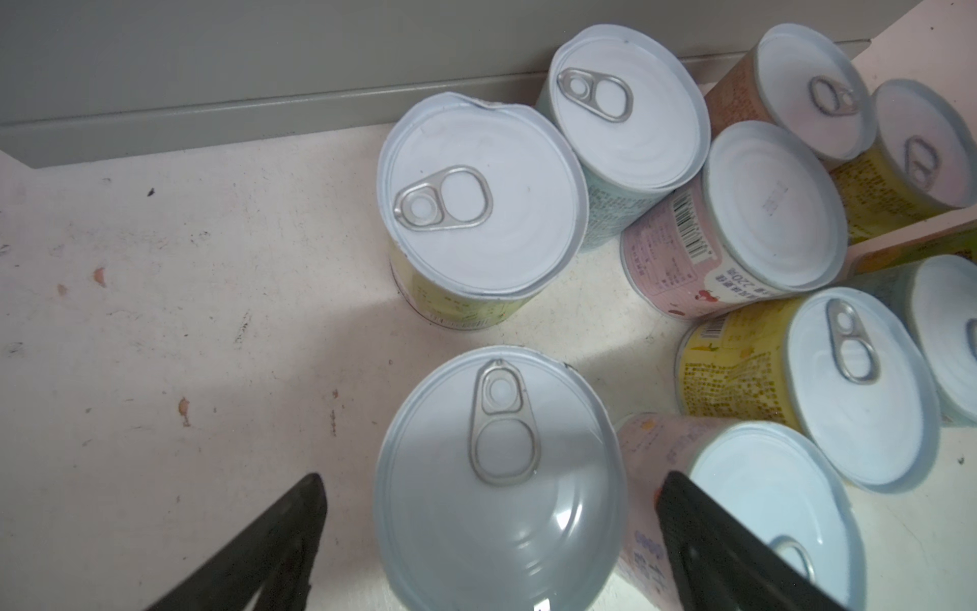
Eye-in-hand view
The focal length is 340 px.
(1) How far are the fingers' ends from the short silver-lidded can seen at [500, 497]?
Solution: Distance from the claw tips to the short silver-lidded can seen at [500, 497] is estimated at 0.2 in.
